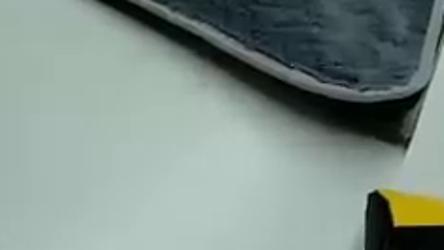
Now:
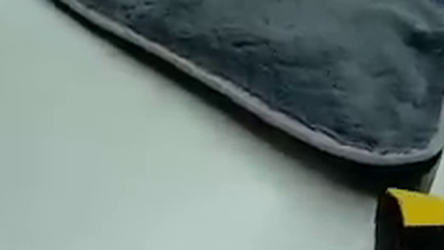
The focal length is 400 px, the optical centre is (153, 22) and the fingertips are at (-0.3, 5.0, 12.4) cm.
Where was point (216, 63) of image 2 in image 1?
[193, 7]
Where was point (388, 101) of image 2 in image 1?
[368, 39]
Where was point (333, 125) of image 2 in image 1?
[312, 64]
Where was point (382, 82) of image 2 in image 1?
[363, 20]
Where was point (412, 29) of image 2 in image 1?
out of view
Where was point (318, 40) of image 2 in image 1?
out of view
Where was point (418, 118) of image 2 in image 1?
[398, 56]
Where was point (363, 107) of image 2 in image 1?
[344, 43]
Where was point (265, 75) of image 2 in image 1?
[242, 16]
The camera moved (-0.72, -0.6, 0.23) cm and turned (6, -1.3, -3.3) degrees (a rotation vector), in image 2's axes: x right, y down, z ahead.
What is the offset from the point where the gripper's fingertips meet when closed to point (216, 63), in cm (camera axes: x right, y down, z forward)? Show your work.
Same point in image 1: (193, 7)
Lens distortion: small
With the camera's turn undone = (193, 7) rotated by (-6, 1.3, 3.3) degrees = (202, 52)
Disparity in x = 202 - 216 = -14 px
Pixels from centre = 202 - 153 = 49 px
Depth = (focal length · move right - pixels from centre · move ahead) / disparity = (400 · (-0.72) - 49 · 0.23) / (-14) = (-288 - 11.27) / (-14) = -299.27 / (-14) = 21.4 cm
Right of the camera = (x - centre x) · depth / focal length = (216 - 153) · 21.4 / 400 = 3.4 cm
Down from the camera = (y - centre y) · depth / focal length = (63 - 22) · 21.4 / 400 = 2.2 cm
Offset = (right, down, depth) - fingertips = (3.4, 2.2, 21.4) - (-0.3, 5.0, 12.4) = (3.7, -2.8, 9.0) cm
Between the fingers? no
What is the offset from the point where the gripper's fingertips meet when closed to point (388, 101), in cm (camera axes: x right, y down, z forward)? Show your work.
Same point in image 1: (368, 39)
Lens distortion: too large to triangulate
Depth by eye ≈ 18.0 cm
Right of the camera ≈ 12.3 cm
Down from the camera ≈ 4.1 cm
Offset = (right, down, depth) - fingertips = (12.3, 4.1, 18.0) - (-0.3, 5.0, 12.4) = (12.6, -0.9, 5.6) cm
Between the fingers? no
